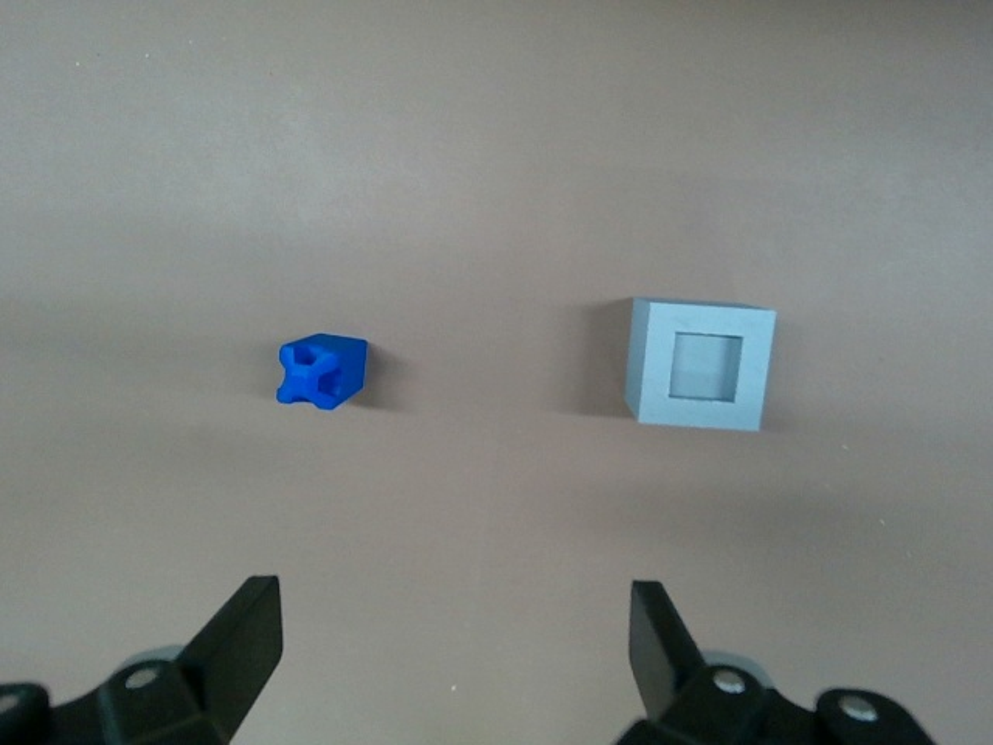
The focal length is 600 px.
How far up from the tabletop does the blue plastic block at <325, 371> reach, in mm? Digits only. 90
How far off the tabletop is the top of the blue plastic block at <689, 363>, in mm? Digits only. 79
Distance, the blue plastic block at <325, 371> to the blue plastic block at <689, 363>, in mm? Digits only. 272
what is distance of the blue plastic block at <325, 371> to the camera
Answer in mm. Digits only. 446
